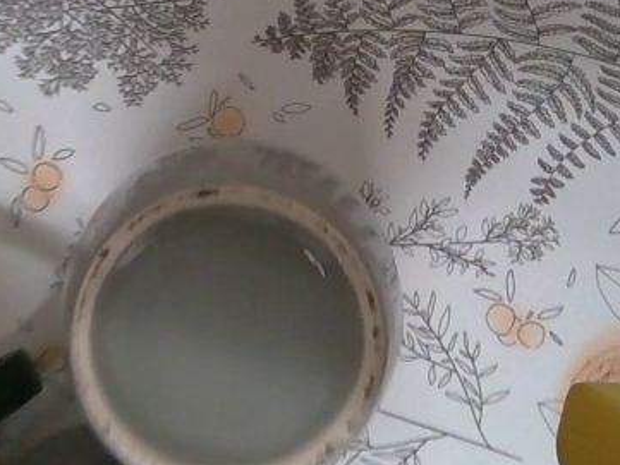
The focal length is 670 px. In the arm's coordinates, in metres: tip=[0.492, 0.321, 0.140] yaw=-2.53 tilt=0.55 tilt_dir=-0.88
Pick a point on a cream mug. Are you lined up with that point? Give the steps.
Cream mug: pixel (234, 292)
Where the gripper would land: (230, 390)
Gap right in the image ≈ 0.001 m
Gap up in the image ≈ 0.017 m
Image right, in the arm's axes = (cos(yaw), sin(yaw)) = (cos(-2.53), sin(-2.53)) = (-0.819, -0.574)
Image up, in the arm's axes = (-sin(yaw), cos(yaw)) = (0.574, -0.819)
Move = gap right · image right + gap up · image up = 0.001 · (-0.819, -0.574) + 0.017 · (0.574, -0.819) = (0.009, -0.014) m
New position = tip + move = (0.492, 0.321) + (0.009, -0.014) = (0.501, 0.307) m
Length of the move = √(0.009² + (-0.014)²) = 0.017 m
Lined up (within 0.02 m)? 0.017 < 0.02, so yes
